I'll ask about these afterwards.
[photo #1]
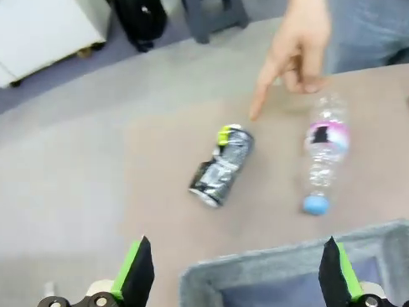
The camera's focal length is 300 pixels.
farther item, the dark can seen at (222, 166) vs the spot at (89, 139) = spot at (89, 139)
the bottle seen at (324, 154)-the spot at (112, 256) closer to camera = bottle seen at (324, 154)
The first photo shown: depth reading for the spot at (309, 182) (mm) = 371
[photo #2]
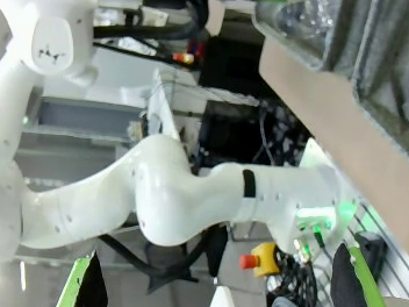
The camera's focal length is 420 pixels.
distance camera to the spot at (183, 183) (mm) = 728
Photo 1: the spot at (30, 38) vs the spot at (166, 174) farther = spot at (30, 38)
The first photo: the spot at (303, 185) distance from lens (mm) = 410
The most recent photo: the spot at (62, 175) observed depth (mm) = 4070
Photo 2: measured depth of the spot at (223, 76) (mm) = 1888
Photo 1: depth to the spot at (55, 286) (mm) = 1336
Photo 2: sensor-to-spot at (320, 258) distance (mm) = 824
